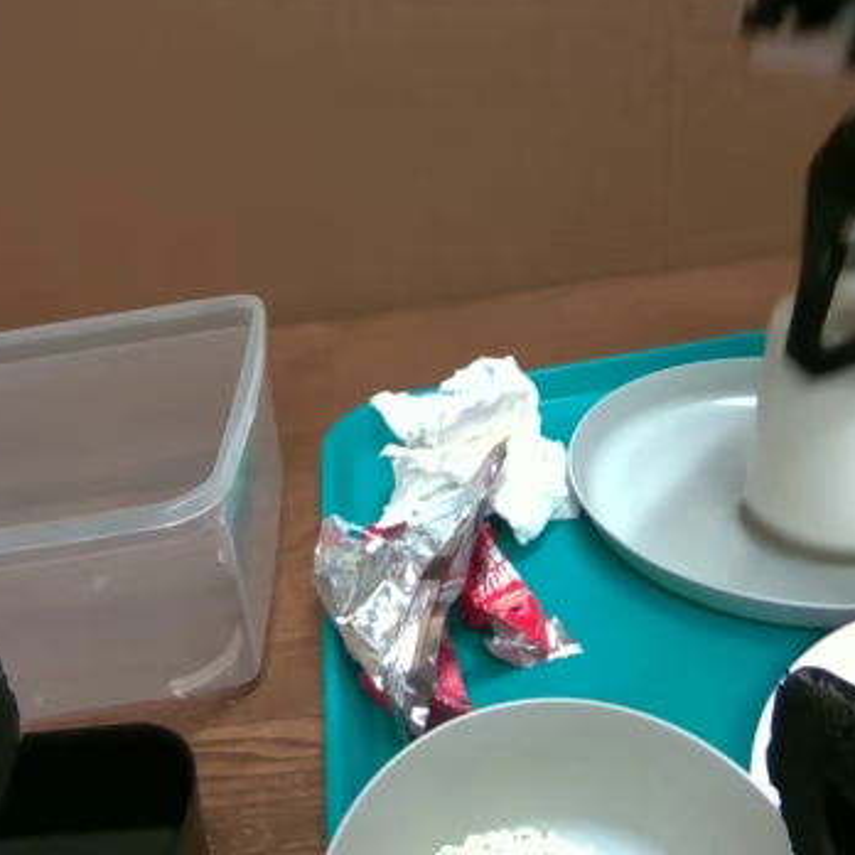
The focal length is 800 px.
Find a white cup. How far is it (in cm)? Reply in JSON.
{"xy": [853, 463], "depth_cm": 28.8}
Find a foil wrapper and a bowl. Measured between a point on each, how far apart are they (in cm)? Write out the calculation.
Foil wrapper: at (389, 576), depth ≈ 29.1 cm
Bowl: at (571, 767), depth ≈ 22.8 cm
Difference in the image plane ≈ 6.8 cm
Depth difference = 29.1 - 22.8 = 6.3 cm
Distance = √(difference in the image plane² + depth difference²) = √(6.8² + 6.3²) = 9.3 cm
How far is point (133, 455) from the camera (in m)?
0.433
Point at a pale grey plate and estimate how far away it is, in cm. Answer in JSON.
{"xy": [664, 438], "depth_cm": 40.4}
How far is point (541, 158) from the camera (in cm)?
56.9
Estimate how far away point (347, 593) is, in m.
0.297
